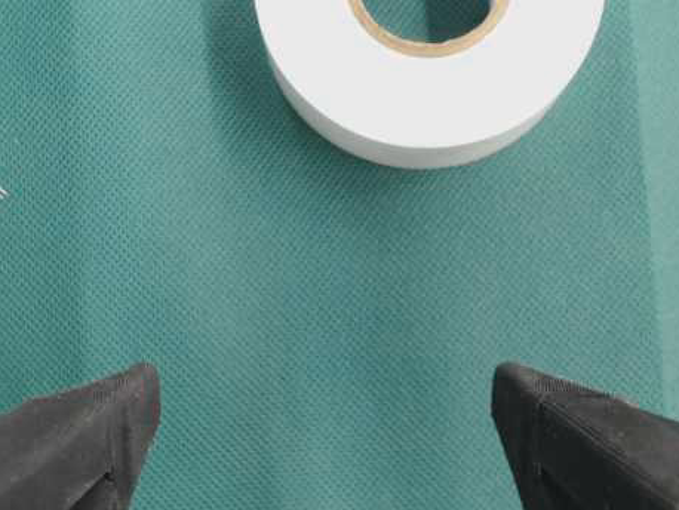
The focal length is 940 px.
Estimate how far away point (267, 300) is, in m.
0.217
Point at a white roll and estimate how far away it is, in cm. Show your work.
Pixel: (401, 103)
Endpoints: (279, 84), (568, 84)
Span in pixels = 568 - 279 = 289 px
True span ≈ 6.1 cm
Depth = focal length × true span / span in pixels = 940 × 6.1 / 289 = 19.8 cm
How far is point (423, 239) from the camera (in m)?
0.216
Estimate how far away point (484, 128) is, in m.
0.198
